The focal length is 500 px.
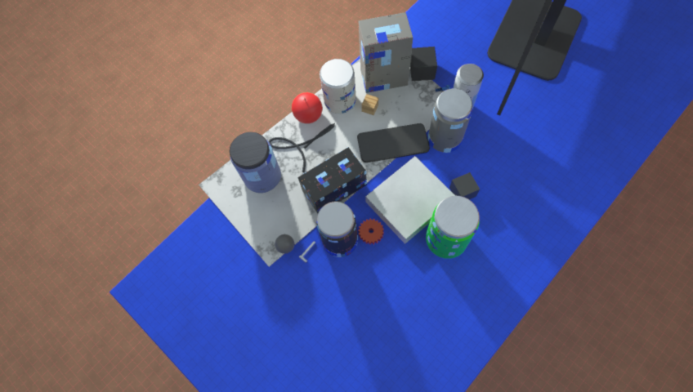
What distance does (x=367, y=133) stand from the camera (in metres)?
1.116

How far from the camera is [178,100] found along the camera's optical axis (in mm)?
1907

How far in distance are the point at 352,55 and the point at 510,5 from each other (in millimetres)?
811

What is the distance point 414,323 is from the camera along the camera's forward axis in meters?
0.969

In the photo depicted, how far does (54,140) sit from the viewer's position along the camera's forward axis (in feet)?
6.134

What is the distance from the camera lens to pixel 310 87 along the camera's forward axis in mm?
1898

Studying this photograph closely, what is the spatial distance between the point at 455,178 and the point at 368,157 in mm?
194

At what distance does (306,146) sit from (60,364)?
111.7 cm

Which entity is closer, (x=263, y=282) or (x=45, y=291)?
(x=263, y=282)

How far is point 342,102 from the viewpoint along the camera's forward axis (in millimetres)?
1100

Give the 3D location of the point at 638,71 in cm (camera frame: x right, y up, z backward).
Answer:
(67.0, 28.6, -115.2)

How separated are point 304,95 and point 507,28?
0.520 meters

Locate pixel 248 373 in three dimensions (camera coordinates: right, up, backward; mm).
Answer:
(-185, -336, -950)

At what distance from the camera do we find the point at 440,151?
3.593 ft

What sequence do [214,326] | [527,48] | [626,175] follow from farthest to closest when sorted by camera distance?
[626,175]
[214,326]
[527,48]

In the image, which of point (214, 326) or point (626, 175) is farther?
point (626, 175)

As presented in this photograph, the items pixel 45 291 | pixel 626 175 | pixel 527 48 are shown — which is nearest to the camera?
pixel 527 48

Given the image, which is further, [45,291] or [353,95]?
[45,291]

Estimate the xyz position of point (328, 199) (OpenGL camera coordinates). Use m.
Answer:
(-0.037, -0.007, -1.018)

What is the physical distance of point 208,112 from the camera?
188.0 centimetres

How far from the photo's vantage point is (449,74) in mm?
1175

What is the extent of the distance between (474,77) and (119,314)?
131.2 centimetres

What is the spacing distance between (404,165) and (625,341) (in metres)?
0.982
